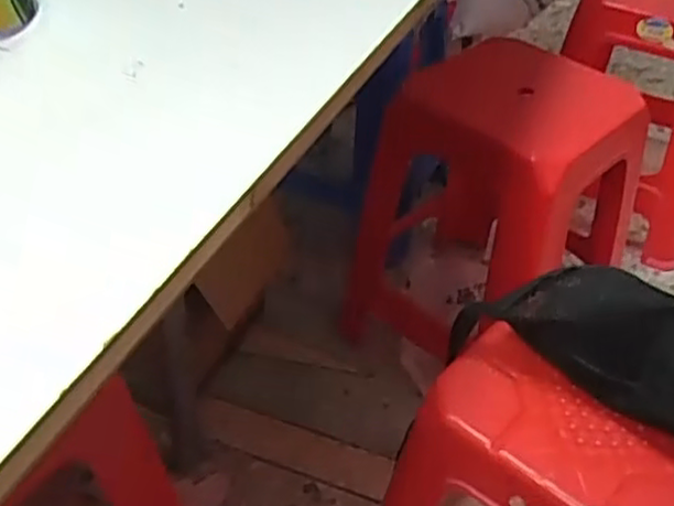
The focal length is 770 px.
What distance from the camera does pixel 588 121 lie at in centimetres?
96.9

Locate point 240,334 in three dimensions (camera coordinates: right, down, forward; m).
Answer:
(-0.156, 0.133, 1.269)

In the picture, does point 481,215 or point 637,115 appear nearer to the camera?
point 637,115

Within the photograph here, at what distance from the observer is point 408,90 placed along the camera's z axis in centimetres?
93.9

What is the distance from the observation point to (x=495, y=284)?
118.0 centimetres

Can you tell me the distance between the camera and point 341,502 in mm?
1062

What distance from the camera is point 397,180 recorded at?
3.806 ft

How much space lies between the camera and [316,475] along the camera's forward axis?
1.097 metres

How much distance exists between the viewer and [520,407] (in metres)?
0.658

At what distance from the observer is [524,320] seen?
0.650 metres

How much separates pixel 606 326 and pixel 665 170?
2.790 feet

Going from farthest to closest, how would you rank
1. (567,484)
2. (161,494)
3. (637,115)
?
(637,115), (161,494), (567,484)

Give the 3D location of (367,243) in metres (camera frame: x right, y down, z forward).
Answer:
(0.052, -0.017, 1.318)

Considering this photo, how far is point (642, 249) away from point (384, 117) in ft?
2.319

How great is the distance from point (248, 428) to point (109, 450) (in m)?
0.451

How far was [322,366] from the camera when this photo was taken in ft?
4.075

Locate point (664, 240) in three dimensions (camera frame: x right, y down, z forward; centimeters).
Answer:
(62.4, -2.3, 142.9)

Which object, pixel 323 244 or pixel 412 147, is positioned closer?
pixel 412 147

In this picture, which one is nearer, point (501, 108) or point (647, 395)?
point (647, 395)

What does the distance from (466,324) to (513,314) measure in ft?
0.144

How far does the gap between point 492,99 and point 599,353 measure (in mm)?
465

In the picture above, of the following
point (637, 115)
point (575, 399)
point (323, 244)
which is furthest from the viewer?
point (323, 244)

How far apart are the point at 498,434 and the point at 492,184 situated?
703 millimetres
